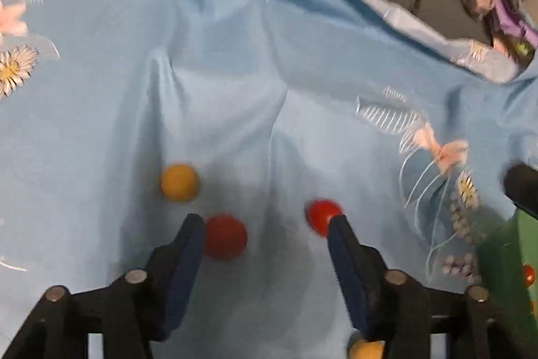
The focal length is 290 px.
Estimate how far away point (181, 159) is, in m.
0.200
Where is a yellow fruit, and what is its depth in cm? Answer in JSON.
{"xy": [180, 181], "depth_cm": 17.4}
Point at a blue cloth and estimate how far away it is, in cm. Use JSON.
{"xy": [156, 52], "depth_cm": 21.2}
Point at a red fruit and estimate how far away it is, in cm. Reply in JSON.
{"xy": [224, 232], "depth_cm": 16.2}
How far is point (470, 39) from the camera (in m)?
0.530
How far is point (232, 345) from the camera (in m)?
0.138
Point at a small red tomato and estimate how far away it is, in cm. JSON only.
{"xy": [321, 211], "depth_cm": 20.1}
